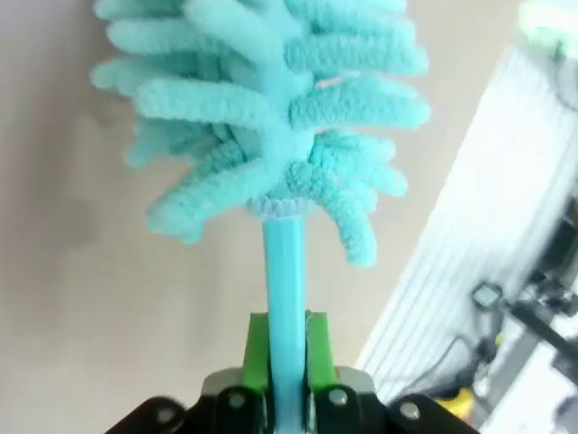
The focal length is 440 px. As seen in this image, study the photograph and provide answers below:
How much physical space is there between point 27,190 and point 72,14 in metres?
0.078

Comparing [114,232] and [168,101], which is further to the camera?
[114,232]

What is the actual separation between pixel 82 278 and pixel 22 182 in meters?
0.057

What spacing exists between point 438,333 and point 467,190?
0.774 feet

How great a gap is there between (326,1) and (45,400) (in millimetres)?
252

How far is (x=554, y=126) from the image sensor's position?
0.559 metres

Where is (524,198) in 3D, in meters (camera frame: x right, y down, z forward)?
(0.351, -0.030, 0.596)

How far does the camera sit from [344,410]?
9.9 centimetres

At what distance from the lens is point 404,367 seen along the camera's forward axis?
2.054 ft

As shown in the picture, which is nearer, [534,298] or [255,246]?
[255,246]

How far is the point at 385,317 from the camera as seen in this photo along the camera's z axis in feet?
1.802

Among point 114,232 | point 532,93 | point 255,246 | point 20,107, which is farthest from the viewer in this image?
point 532,93

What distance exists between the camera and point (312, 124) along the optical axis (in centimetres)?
9.7

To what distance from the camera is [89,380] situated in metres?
0.227

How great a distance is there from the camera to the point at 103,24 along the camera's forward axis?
156 mm

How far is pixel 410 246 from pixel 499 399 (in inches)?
24.24

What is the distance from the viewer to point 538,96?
0.511 metres

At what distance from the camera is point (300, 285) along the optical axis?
114mm

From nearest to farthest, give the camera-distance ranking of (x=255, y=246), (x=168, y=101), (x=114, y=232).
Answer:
(x=168, y=101) → (x=114, y=232) → (x=255, y=246)

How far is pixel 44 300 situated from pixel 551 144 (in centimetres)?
65.5

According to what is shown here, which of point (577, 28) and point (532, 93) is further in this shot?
point (532, 93)

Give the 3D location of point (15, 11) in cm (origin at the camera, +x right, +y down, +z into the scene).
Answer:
(-10.6, -8.1, 13.6)

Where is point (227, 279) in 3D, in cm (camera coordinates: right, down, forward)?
(-3.4, 3.4, 24.0)
